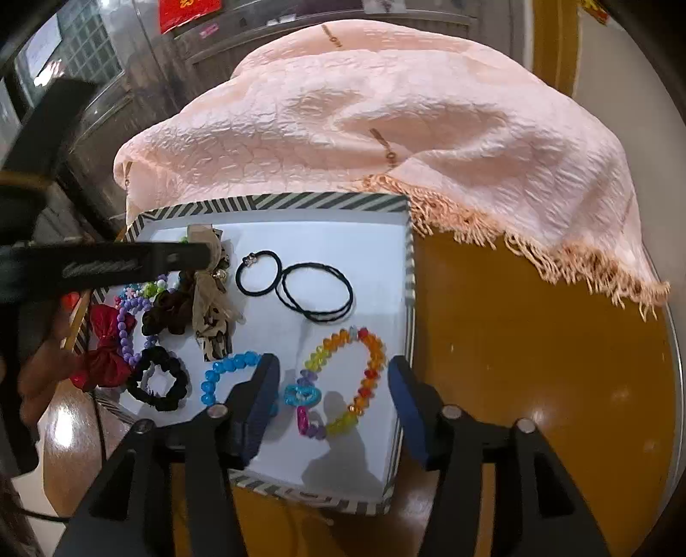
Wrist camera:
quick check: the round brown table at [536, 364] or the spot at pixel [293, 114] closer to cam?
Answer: The round brown table at [536, 364].
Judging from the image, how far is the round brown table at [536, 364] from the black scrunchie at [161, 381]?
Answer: Approx. 12.3 in.
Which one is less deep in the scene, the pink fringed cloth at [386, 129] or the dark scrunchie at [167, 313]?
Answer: The dark scrunchie.
